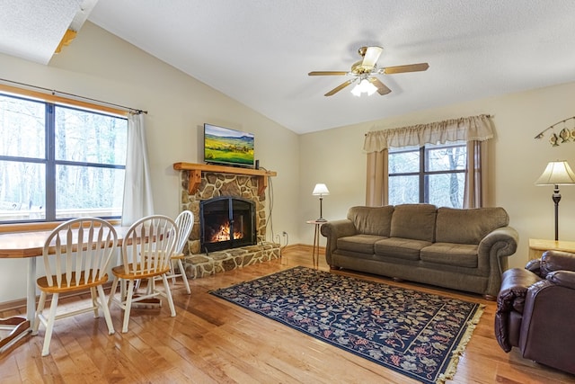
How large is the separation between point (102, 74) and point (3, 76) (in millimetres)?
891

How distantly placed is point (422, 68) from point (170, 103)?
3222 millimetres

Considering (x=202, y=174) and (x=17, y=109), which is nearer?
(x=17, y=109)

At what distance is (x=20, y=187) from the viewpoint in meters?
2.90

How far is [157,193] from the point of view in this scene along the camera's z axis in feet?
12.8

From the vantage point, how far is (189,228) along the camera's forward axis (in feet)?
9.87

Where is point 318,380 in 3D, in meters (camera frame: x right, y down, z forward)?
(0.18, 1.12, 1.70)

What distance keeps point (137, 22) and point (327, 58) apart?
7.12ft

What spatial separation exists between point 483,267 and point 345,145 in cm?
301

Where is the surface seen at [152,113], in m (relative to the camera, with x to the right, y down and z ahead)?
(-1.82, -1.05, 3.86)

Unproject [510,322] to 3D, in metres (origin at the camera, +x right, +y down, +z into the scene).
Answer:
(1.46, 0.85, 1.88)

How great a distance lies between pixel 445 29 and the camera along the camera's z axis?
2705 millimetres

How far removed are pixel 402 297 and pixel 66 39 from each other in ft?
14.0

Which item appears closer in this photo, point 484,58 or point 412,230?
point 484,58

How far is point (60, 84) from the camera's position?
3.11 meters

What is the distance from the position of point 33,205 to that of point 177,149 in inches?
67.9

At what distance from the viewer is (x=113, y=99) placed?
3494 mm

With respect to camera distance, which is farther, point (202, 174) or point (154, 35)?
point (202, 174)

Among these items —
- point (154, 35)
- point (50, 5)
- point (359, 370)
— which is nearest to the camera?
point (359, 370)

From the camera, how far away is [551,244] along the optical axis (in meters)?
2.98

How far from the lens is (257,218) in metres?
5.13

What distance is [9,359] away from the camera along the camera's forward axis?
1.92 m

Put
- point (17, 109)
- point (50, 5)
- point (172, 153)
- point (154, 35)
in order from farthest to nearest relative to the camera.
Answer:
point (172, 153) → point (154, 35) → point (17, 109) → point (50, 5)
